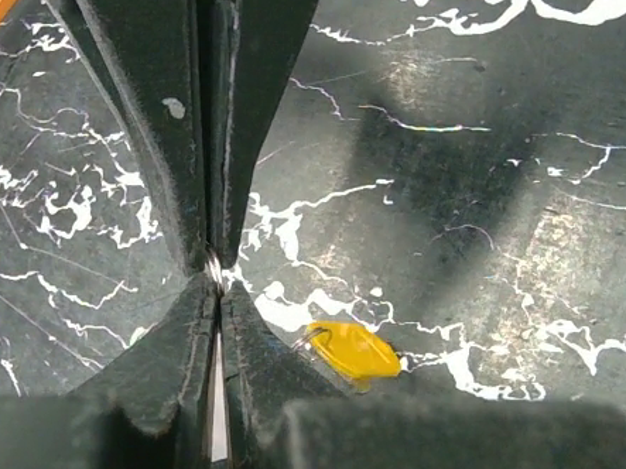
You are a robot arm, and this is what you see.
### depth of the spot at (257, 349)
3.8 inches

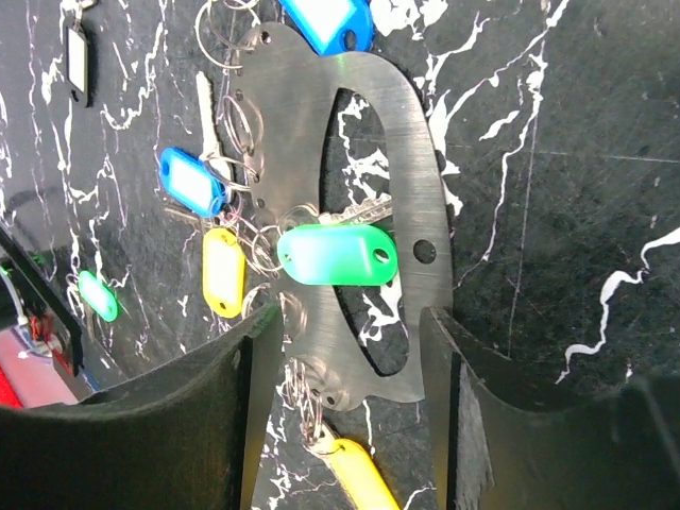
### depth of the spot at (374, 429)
7.5 inches

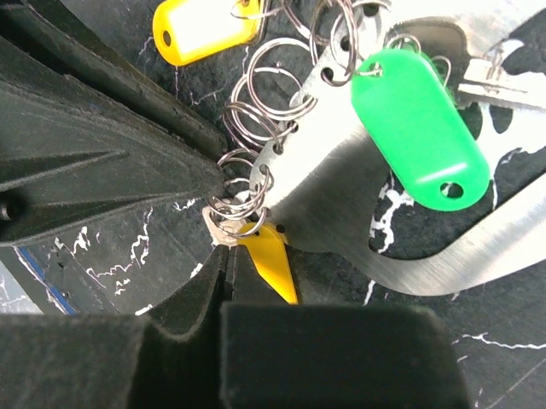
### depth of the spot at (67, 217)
4.9 inches

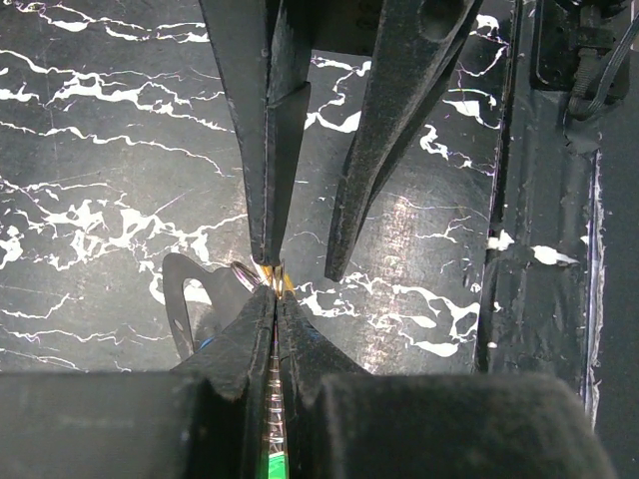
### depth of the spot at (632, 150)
13.2 inches

